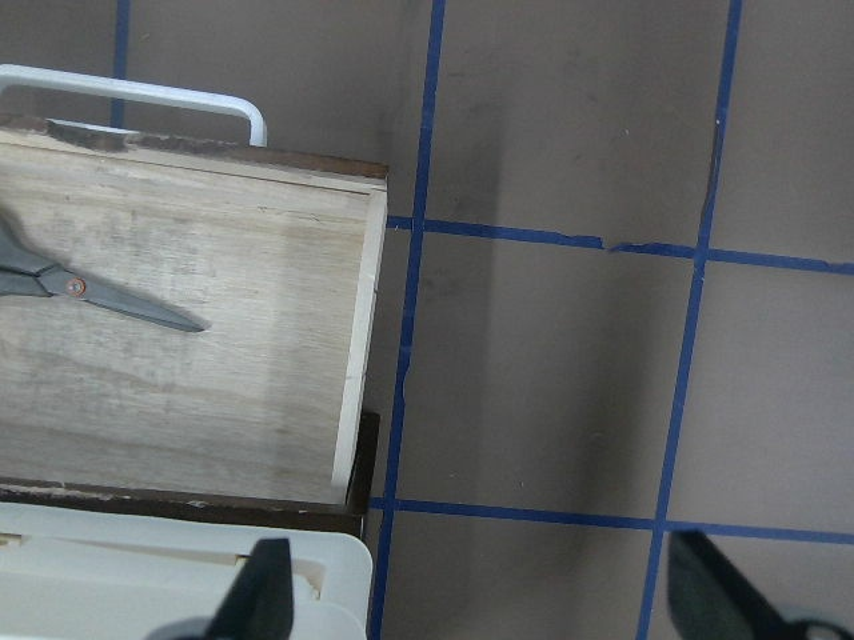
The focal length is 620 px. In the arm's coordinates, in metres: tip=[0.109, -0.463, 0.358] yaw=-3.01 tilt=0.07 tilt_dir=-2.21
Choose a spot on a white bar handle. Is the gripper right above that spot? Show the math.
White bar handle: at (14, 74)
Going straight down, the gripper lands at: (427, 368)
Error right in the image ≈ -0.234 m
Error up in the image ≈ 0.195 m
Image right, in the arm's axes = (cos(yaw), sin(yaw)) = (cos(-3.01), sin(-3.01)) = (-0.991, -0.131)
Image up, in the arm's axes = (-sin(yaw), cos(yaw)) = (0.131, -0.991)
Move = error right * image right + error up * image up = -0.234 * (-0.991, -0.131) + 0.195 * (0.131, -0.991) = (0.257, -0.163) m
Goal = tip + move = (0.109, -0.463) + (0.257, -0.163) = (0.366, -0.626) m
Distance to move = sqrt(0.257^2 + (-0.163)^2) = 0.304 m
Lined up (within 0.02 m)? 0.304 >= 0.02, so no
